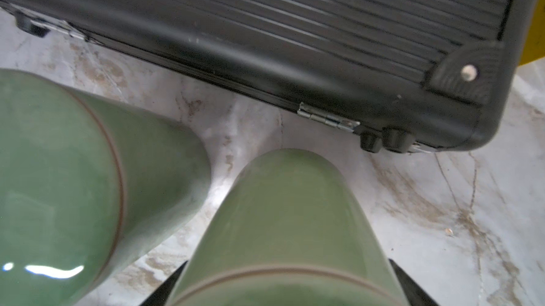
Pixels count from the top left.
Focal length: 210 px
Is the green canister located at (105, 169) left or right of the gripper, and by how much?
5.8 centimetres to the left
